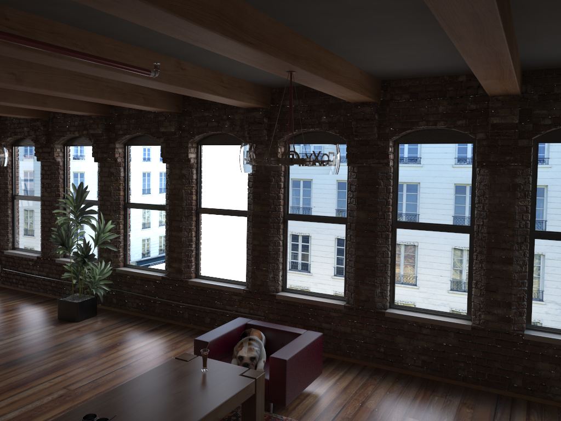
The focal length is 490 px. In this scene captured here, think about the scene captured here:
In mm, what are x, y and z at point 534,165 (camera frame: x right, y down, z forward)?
(2668, -233, 5088)

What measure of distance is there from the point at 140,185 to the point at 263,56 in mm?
4989

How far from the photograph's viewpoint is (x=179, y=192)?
716 cm

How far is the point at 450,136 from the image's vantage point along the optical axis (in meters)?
5.48

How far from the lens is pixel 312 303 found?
20.2 ft

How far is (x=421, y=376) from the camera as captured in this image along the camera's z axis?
18.1 ft

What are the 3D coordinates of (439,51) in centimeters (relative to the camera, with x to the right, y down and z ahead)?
(137, -118, 420)

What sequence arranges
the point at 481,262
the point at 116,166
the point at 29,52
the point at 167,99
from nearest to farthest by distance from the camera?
the point at 29,52 → the point at 481,262 → the point at 167,99 → the point at 116,166

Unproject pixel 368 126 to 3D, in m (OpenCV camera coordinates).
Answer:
(1.01, -0.70, 5.54)

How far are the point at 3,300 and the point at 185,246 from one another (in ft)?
12.2

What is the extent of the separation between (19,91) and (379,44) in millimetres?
4856

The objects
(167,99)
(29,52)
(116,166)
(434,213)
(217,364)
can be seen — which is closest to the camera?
(29,52)

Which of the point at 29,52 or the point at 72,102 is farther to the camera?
the point at 72,102

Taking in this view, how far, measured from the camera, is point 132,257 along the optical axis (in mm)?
7870

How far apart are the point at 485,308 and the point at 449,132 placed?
77.1 inches

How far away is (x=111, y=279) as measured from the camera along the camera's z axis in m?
7.87

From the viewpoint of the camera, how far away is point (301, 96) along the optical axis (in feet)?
20.1

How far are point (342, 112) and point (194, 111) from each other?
2.26 meters

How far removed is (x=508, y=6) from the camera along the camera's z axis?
287 cm

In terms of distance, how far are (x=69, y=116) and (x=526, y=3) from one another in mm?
7252

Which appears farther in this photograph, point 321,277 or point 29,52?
point 321,277

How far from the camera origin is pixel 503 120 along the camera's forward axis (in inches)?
192
